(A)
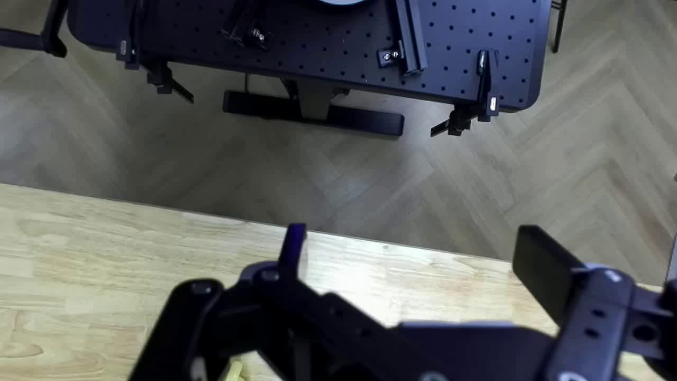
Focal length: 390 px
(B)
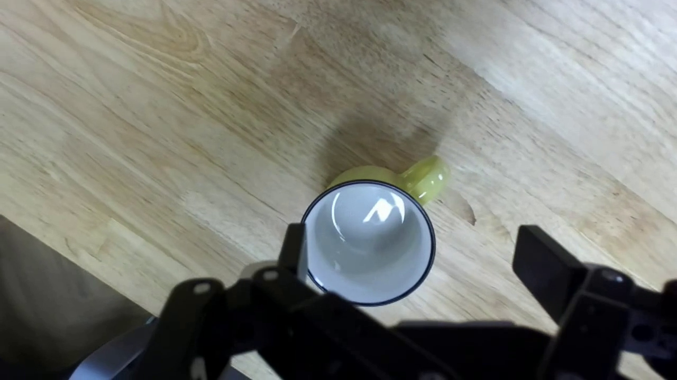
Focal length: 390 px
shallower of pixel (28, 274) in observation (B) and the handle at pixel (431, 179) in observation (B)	the handle at pixel (431, 179) in observation (B)
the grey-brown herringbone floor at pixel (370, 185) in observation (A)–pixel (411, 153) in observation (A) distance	20 cm
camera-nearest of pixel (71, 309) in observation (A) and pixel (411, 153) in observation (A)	pixel (71, 309) in observation (A)
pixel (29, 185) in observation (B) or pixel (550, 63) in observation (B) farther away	pixel (29, 185) in observation (B)
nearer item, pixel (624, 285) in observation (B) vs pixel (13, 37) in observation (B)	pixel (624, 285) in observation (B)
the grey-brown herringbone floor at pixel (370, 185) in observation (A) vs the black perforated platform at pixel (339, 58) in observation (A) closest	the black perforated platform
